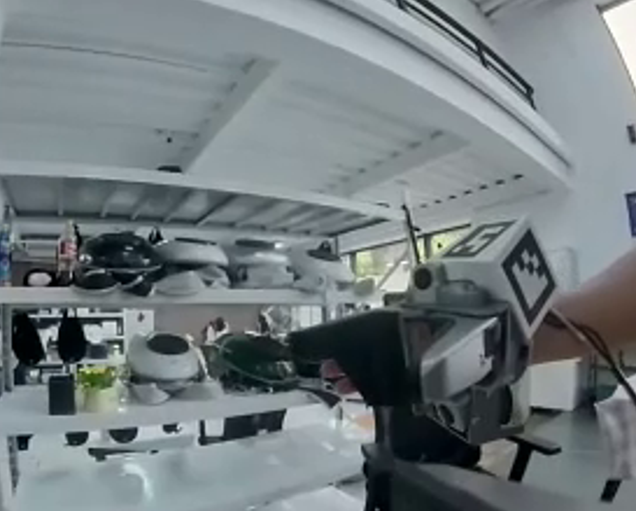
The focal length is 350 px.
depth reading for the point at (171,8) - 1.27 meters
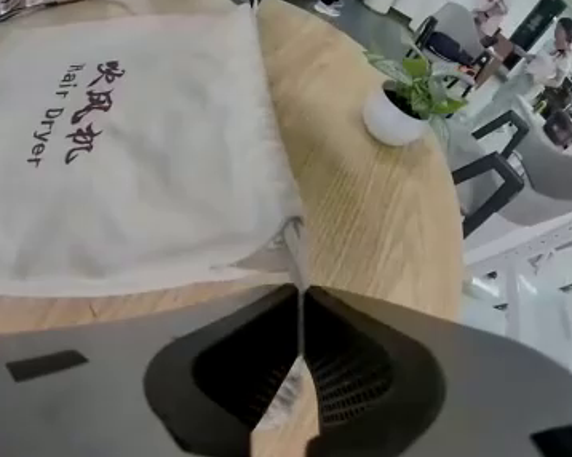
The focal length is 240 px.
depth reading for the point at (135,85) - 0.16 meters
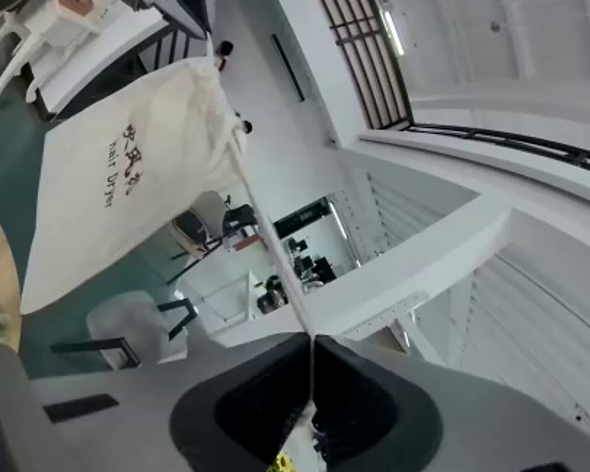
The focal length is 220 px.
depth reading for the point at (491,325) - 1.65 meters
